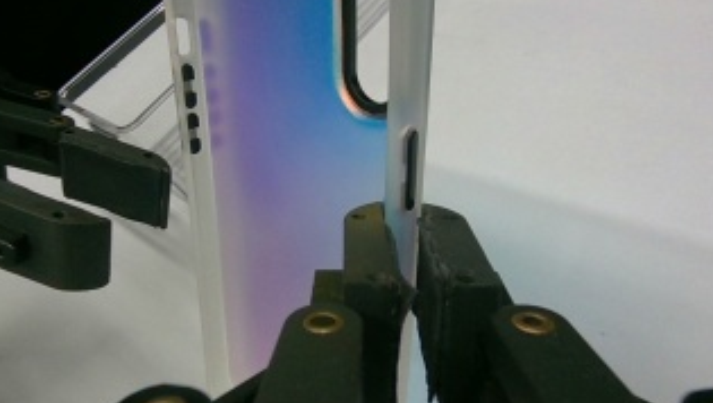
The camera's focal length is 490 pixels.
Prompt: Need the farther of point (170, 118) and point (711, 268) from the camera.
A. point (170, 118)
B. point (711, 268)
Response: A

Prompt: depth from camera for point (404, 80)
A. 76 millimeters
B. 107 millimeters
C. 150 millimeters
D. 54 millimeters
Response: A

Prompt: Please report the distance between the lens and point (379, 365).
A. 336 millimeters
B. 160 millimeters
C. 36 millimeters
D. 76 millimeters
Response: D

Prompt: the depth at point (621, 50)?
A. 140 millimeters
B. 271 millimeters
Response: B

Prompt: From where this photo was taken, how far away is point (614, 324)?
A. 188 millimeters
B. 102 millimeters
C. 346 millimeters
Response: A

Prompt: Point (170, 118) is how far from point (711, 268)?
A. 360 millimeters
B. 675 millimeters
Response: A

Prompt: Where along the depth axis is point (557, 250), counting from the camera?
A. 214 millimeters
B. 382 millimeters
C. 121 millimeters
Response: A

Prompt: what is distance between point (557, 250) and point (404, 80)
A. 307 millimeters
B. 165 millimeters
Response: B

